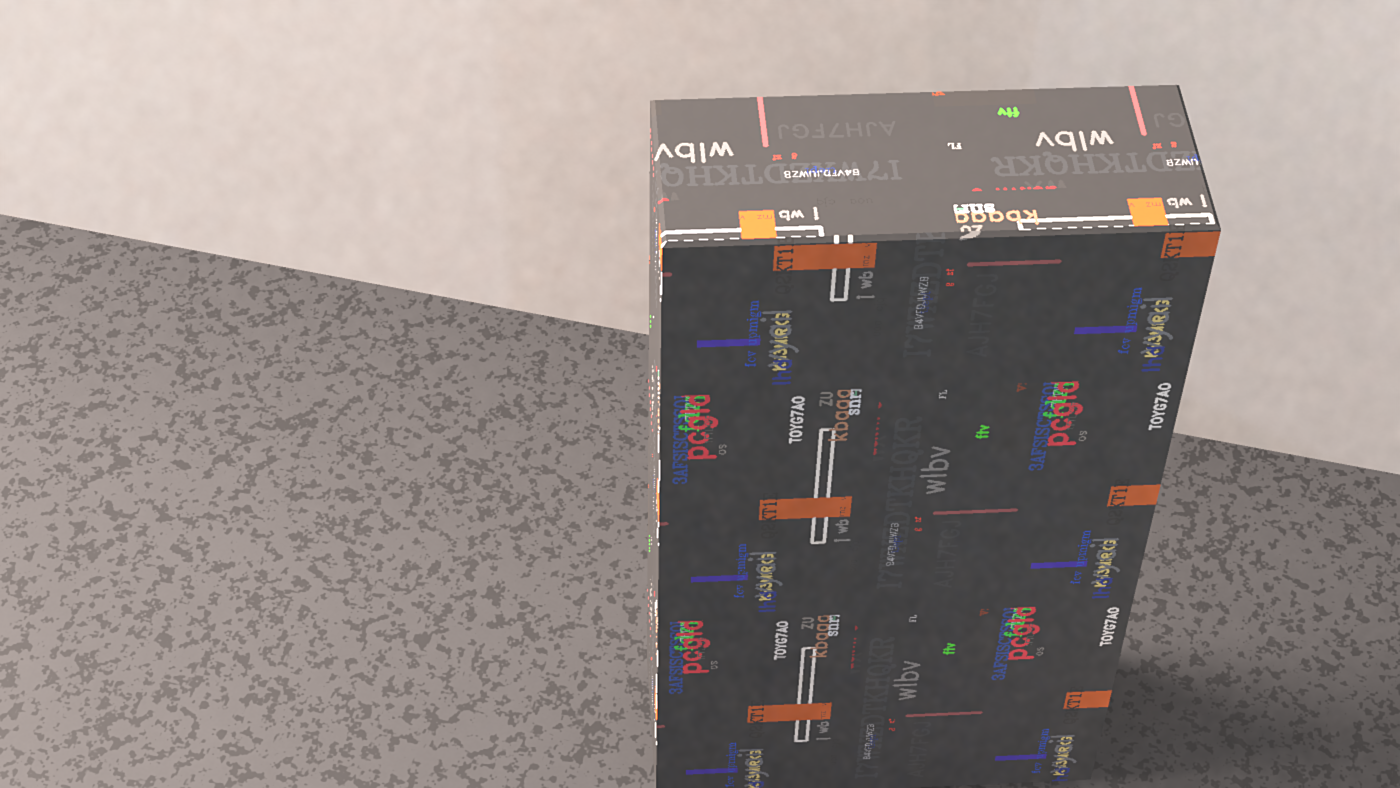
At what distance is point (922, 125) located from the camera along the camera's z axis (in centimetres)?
44.0

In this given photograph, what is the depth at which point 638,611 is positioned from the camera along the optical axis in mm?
577

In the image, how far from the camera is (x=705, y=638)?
50.1cm

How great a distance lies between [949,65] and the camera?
0.550 meters

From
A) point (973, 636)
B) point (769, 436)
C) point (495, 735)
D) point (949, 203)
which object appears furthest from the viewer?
point (495, 735)

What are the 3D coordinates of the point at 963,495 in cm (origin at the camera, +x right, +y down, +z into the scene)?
(4.9, 1.9, 47.3)

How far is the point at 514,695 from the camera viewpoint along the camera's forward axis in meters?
0.561

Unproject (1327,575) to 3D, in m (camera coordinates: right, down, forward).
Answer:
(0.145, 0.042, 0.588)

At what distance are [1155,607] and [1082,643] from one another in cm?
7.5

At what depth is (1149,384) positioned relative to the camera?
453 mm

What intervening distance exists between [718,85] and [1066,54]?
7.9cm

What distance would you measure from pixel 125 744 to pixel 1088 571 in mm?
212

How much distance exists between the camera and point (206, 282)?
64.4 cm

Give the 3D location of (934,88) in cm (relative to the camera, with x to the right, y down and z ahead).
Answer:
(5.1, -6.7, 55.5)

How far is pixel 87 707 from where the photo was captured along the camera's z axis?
55.6 cm

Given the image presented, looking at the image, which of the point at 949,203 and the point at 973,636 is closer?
the point at 949,203

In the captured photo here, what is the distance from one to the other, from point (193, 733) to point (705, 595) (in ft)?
0.432

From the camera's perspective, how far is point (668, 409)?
450mm

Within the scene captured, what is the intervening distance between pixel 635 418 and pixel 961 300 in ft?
0.633

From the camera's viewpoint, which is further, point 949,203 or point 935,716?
point 935,716

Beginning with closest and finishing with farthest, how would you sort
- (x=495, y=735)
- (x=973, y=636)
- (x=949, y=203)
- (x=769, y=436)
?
(x=949, y=203), (x=769, y=436), (x=973, y=636), (x=495, y=735)

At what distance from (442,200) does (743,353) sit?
194 millimetres

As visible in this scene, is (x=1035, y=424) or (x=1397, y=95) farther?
(x=1397, y=95)
